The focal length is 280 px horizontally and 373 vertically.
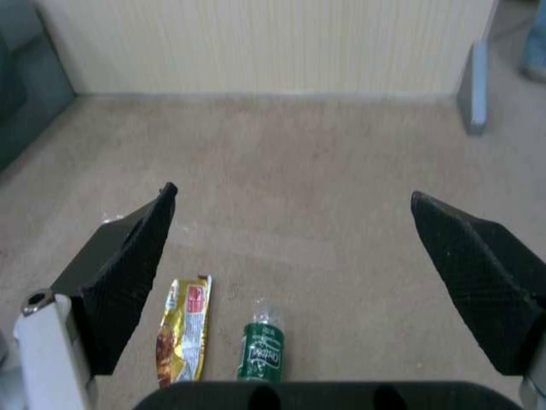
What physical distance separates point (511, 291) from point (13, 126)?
1.07 m

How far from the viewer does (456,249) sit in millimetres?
94

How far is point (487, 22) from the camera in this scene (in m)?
0.67

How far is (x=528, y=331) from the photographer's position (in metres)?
0.07

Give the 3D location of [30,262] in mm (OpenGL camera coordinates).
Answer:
(-504, -85, -571)

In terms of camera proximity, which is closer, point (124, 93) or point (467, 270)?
point (467, 270)

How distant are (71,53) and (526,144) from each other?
1296mm

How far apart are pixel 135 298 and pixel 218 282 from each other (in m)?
0.42

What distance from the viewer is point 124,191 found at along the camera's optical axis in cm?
66.9

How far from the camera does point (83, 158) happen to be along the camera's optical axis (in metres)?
0.77

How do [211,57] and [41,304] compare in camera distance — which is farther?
[211,57]

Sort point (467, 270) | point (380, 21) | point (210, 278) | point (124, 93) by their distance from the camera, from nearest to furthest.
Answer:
point (467, 270) → point (210, 278) → point (380, 21) → point (124, 93)

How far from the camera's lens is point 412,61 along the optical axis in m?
0.74

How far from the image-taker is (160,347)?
1.371 feet

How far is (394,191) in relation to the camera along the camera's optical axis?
58.6 cm

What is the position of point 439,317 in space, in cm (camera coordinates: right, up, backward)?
(25.0, -12.6, -42.4)

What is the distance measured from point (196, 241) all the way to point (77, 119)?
650mm

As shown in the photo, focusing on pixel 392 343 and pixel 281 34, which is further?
pixel 281 34

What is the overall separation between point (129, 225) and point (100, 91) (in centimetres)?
107.7

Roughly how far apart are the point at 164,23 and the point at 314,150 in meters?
0.53

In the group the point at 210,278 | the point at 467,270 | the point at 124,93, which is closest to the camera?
the point at 467,270

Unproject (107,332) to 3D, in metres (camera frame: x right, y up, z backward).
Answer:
(-0.046, -0.026, -0.076)

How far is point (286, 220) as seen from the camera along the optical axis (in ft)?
1.87
